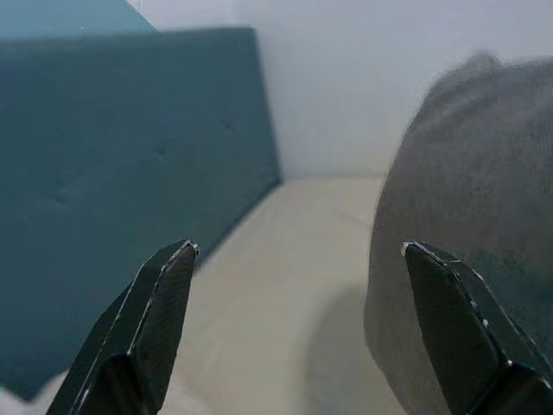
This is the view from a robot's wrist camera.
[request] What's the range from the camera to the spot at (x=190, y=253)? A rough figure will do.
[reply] approx. 10 cm
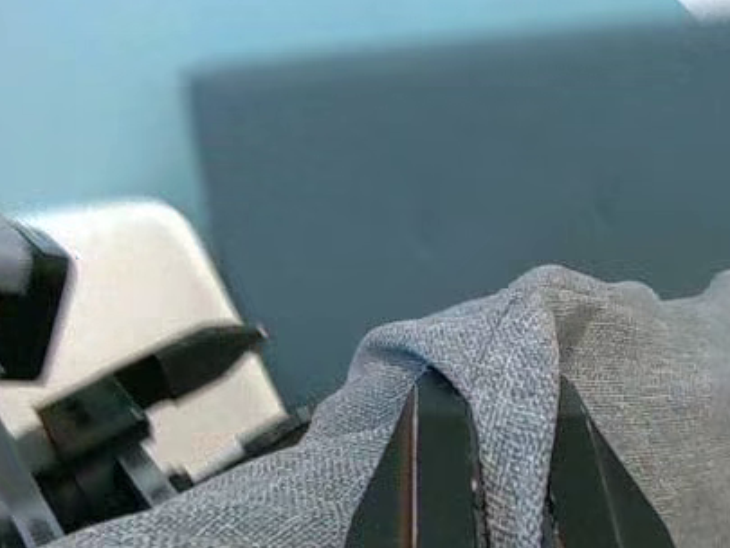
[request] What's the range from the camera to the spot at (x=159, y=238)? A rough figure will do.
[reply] approx. 74 cm
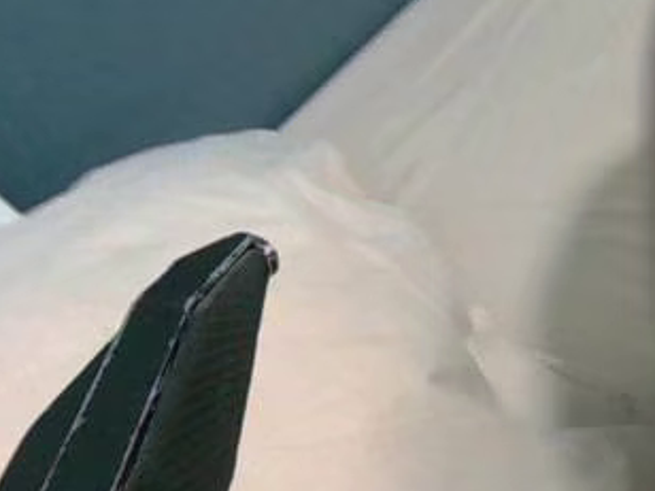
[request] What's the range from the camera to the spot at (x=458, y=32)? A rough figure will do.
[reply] approx. 75 cm
